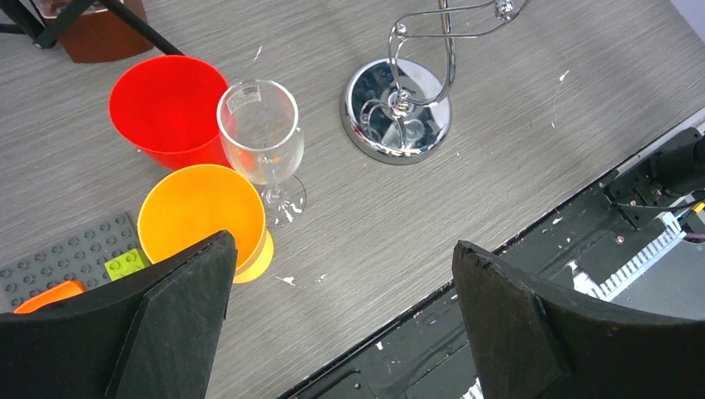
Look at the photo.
(1) Imagine arms parked at each side of the frame. Which arm, right or left, would need to stretch less to reach the red cup at <165, 95>?
Solution: left
(2) In the camera view, is neither 'the gripper is right of the red cup at <165, 95>' nor 'the red cup at <165, 95> is left of the gripper' false?
Solution: yes
(3) To centre the orange cup at <204, 201> by trimming the frame, which side should I trim, right or left?
Solution: right
